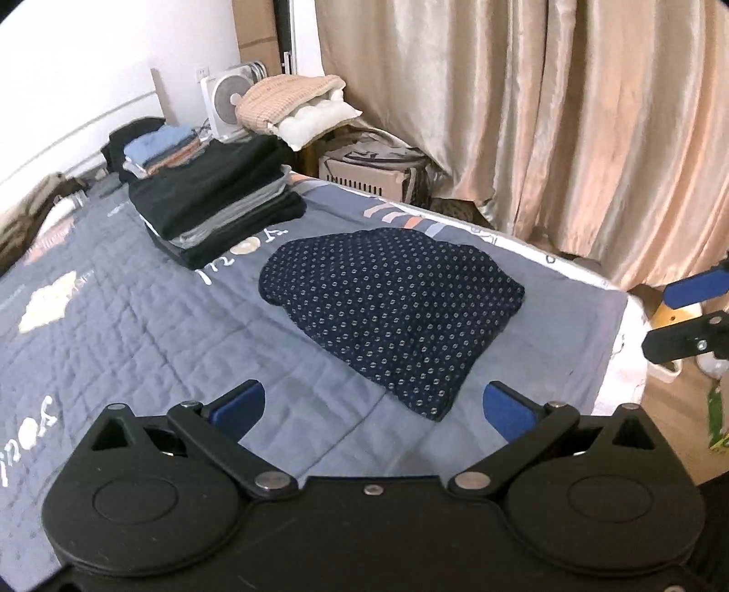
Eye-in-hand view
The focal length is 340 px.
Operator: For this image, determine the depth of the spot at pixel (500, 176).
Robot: ~41.8 inches
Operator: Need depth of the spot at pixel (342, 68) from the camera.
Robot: ~48.3 inches
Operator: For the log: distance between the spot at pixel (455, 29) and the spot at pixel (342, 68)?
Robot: ~24.2 inches
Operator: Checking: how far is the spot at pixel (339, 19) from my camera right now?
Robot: ~40.8 inches
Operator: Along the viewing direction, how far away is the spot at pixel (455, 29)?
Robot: ~30.9 inches
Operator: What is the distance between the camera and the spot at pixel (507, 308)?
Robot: ~15.7 inches
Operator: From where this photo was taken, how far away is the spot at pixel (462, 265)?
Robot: ~16.2 inches
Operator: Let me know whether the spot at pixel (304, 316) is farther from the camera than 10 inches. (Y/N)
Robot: Y
